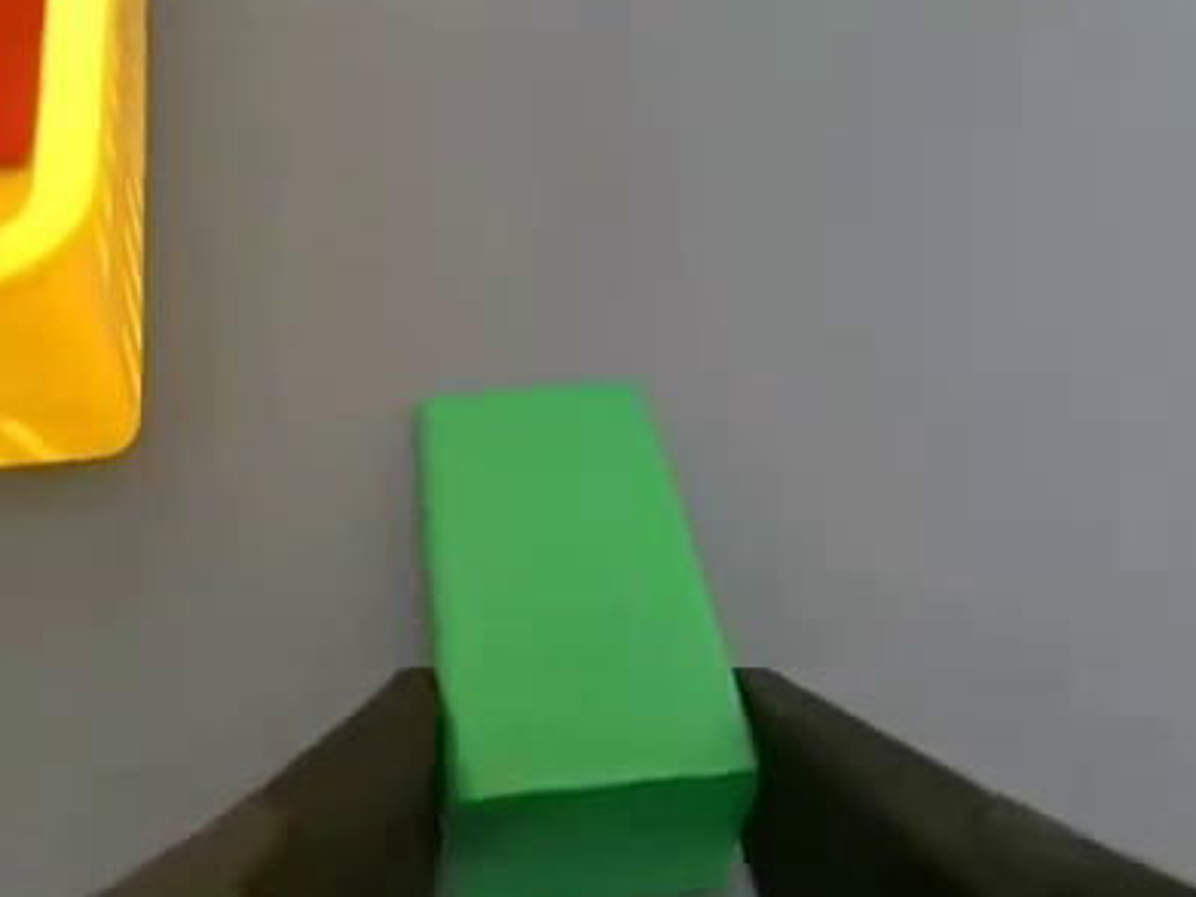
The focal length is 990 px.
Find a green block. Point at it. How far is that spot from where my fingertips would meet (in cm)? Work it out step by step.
Where the fingertips would meet: at (585, 704), depth ~ 10.9 cm
Green block: at (601, 757), depth ~ 9.3 cm
Forward = object depth - fingertip depth = 9.3 - 10.9 = -1.6 cm
Right of the fingertips ~ 0.0 cm
Down from the fingertips ~ 0.2 cm
Straight-line distance = sqrt(forward**2 + right**2 + down**2) = sqrt((-1.6)**2 + 0.0**2 + 0.2**2) = 1.6 cm
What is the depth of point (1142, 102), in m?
0.16
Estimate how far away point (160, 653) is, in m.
0.12
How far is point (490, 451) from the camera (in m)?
0.12
